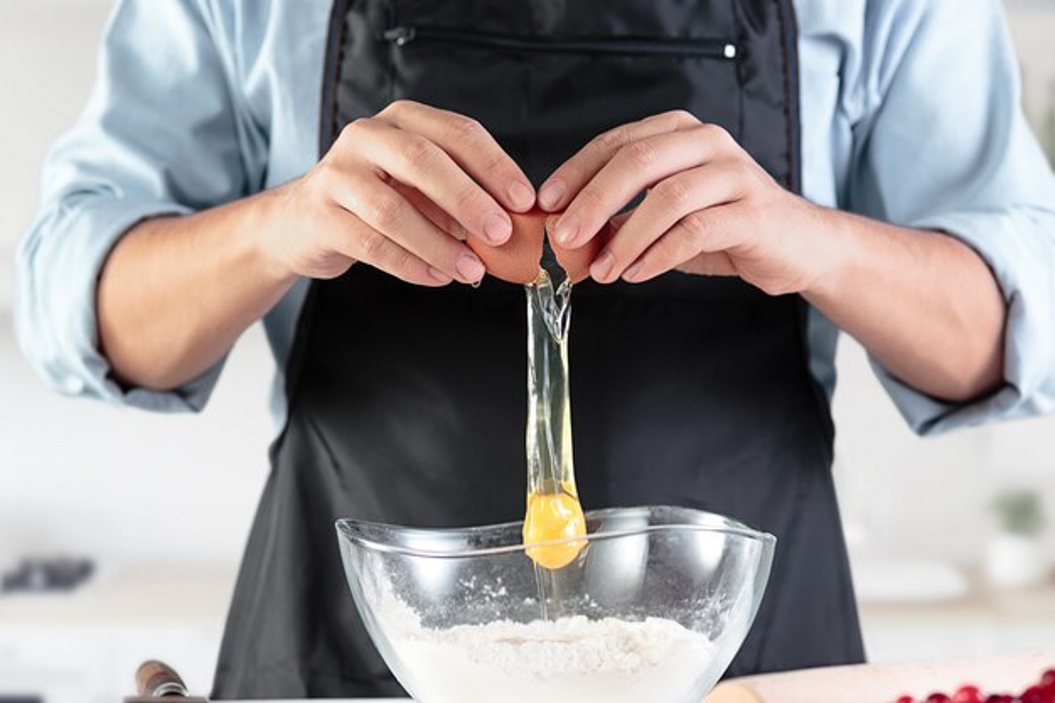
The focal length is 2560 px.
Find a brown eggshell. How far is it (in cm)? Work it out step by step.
Pixel: (531, 250)
Edges: (472, 250), (600, 248)
Size in the image = sqrt((600 - 472)^2 + (250 - 248)^2) = 128 px
Physical size: about 6.8 cm
Depth = focal length * physical size / size in the image = 2560 * 6.8 / 128 = 136.0 cm
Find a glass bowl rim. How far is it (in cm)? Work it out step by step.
Pixel: (519, 547)
Edges: (341, 536), (769, 533)
Size in the image = sqrt((769 - 341)^2 + (536 - 533)^2) = 428 px
Physical size: about 22.1 cm
Depth = focal length * physical size / size in the image = 2560 * 22.1 / 428 = 132.2 cm
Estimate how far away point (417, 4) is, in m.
1.751
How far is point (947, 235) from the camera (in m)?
1.695
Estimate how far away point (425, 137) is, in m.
1.402
